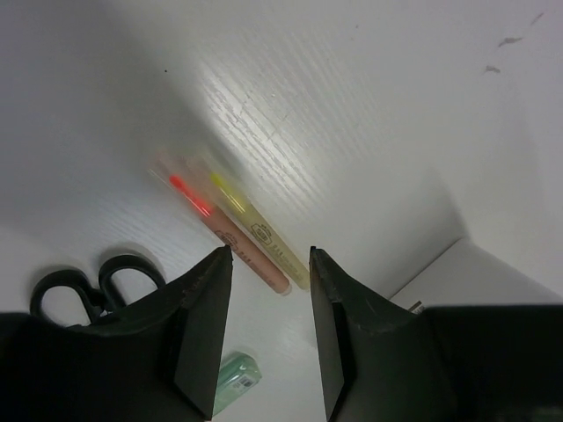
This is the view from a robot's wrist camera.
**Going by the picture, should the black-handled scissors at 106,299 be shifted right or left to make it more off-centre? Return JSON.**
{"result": "left"}

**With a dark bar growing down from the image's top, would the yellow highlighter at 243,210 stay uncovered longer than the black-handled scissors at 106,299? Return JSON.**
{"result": "no"}

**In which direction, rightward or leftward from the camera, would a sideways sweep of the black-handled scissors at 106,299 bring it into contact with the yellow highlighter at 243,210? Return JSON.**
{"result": "rightward"}

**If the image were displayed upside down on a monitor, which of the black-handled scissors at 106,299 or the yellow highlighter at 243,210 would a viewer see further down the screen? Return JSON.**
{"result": "the yellow highlighter"}

